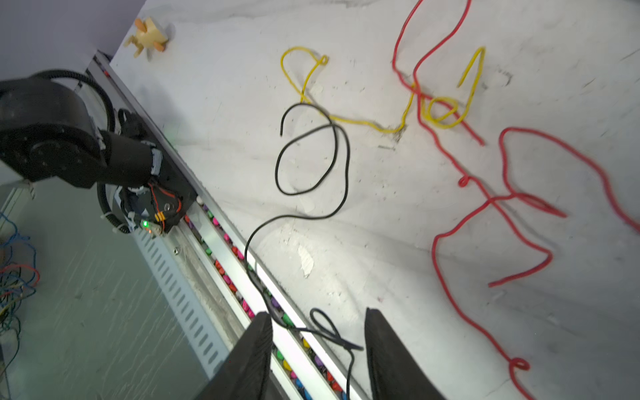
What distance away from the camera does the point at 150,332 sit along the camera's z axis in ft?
0.944

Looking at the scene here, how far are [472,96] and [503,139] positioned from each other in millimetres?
41

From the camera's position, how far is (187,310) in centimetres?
27.2

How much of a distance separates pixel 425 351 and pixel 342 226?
0.375 ft

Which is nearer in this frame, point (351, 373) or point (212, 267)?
point (351, 373)

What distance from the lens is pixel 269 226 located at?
0.247 m

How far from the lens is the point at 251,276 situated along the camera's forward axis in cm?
25.4

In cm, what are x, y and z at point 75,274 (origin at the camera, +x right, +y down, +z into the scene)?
(-39.3, 12.4, 36.7)

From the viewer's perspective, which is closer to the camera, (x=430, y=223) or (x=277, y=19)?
(x=430, y=223)

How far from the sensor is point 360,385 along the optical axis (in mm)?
194

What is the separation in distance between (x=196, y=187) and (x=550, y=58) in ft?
1.230

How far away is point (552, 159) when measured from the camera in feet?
0.550

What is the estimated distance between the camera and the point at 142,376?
0.924 ft

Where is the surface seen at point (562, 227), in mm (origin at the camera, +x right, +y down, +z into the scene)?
(176, 23, 161)

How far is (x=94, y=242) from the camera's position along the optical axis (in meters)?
0.360

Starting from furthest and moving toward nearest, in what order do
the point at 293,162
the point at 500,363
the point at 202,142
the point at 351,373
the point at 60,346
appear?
the point at 60,346, the point at 202,142, the point at 293,162, the point at 351,373, the point at 500,363

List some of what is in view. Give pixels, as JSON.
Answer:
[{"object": "yellow cable", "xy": [363, 121]}, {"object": "black cable", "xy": [347, 167]}]
